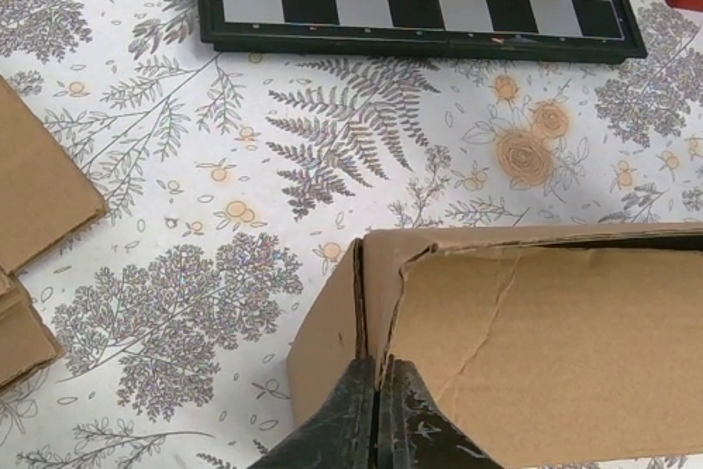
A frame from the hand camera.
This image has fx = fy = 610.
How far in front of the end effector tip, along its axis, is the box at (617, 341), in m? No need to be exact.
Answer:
0.03
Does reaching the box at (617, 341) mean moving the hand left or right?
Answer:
right
